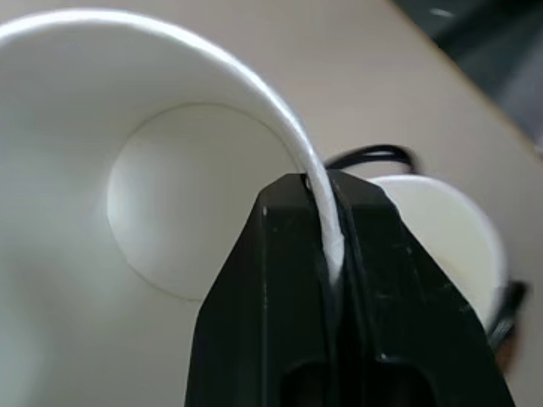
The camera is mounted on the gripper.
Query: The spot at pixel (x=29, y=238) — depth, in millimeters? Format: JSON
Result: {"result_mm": 118}
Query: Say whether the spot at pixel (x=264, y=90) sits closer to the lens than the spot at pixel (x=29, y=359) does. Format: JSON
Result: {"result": true}
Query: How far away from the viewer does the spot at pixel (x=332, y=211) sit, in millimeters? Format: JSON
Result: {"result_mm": 73}
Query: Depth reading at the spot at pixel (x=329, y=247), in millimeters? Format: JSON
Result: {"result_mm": 71}
